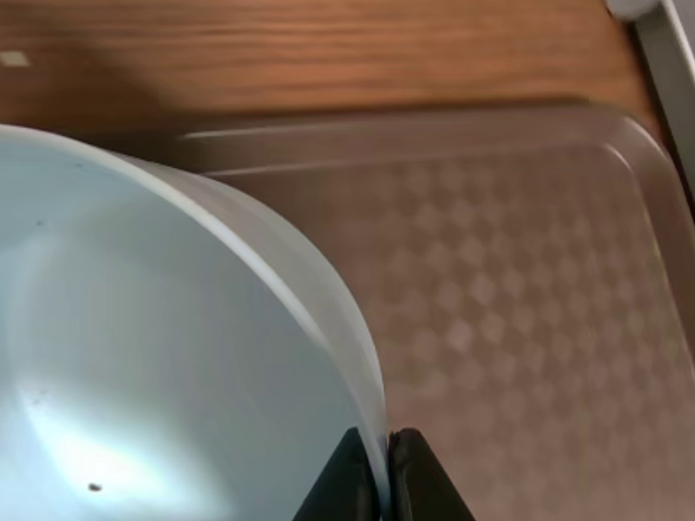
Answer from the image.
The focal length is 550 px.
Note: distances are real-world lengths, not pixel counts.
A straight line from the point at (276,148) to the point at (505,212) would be 4 inches long.
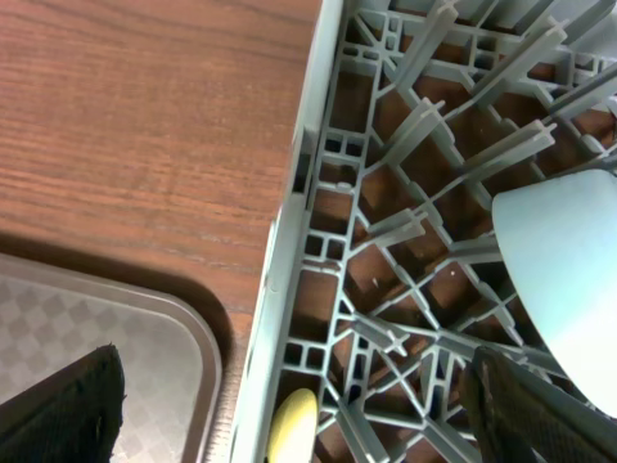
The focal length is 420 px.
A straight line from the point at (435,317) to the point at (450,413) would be 2 inches long.
